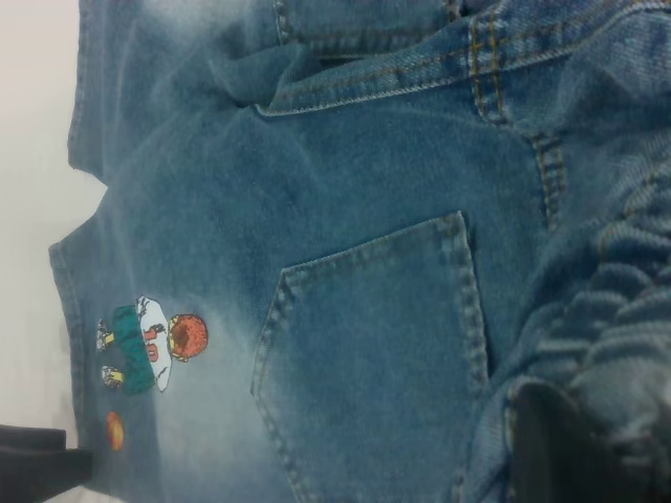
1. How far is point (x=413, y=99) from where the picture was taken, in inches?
It's roughly 10 in from the lens.
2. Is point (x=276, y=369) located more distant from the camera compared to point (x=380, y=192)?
Yes.
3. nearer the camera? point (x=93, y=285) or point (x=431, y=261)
Point (x=431, y=261) is the nearer one.
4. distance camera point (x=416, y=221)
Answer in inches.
Close to 10 in.
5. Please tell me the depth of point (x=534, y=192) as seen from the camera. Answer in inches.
It's 8 in away.
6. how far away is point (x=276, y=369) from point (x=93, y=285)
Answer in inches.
The distance is about 8 in.
